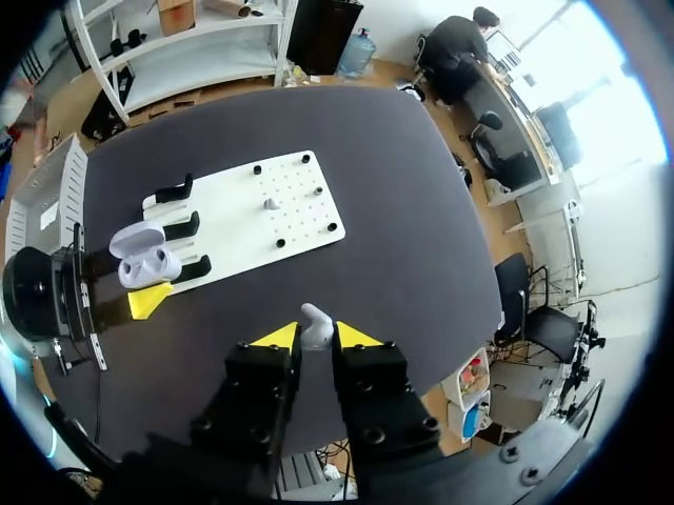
depth of the board near x=309, y=227
Give it in meters.
0.326
Is pixel x=407, y=85 farther from the camera than pixel x=451, y=358?
Yes.
How far into the scene is pixel x=134, y=259, counting from the camera (meters)?
0.116
How far are pixel x=134, y=259 and the board near x=309, y=227 from each other (meters)?
0.241
Tell me the distance between the camera and pixel x=321, y=415. Give it in meters.
0.277
